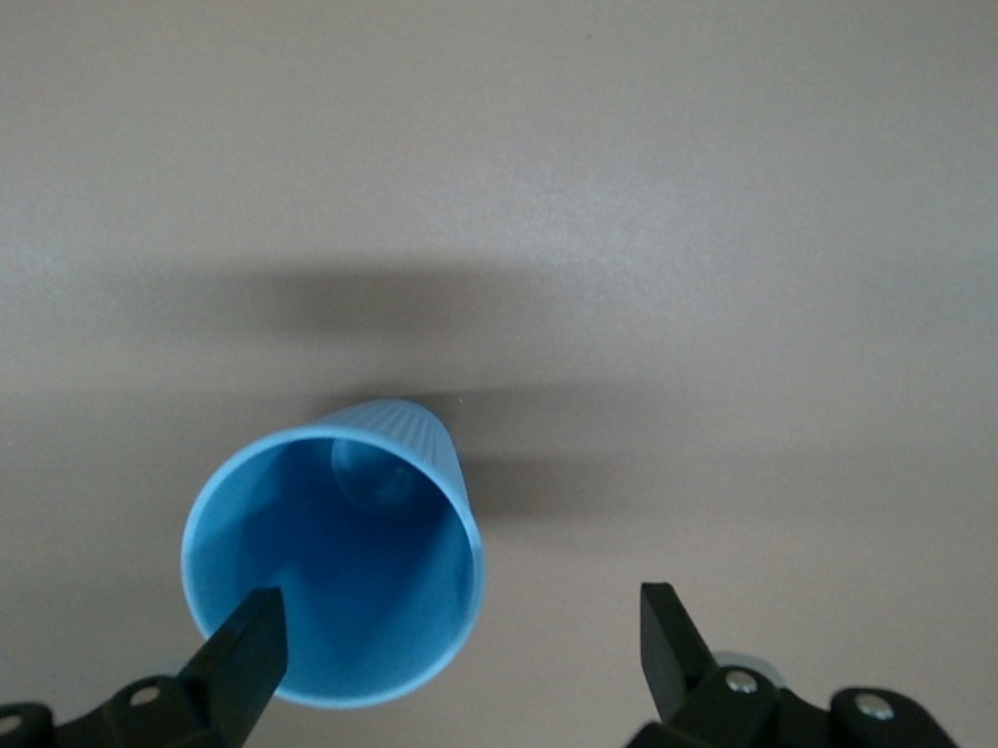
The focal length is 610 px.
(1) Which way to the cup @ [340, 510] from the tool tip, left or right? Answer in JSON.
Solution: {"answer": "left"}
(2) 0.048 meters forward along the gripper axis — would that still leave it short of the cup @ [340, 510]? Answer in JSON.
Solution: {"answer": true}
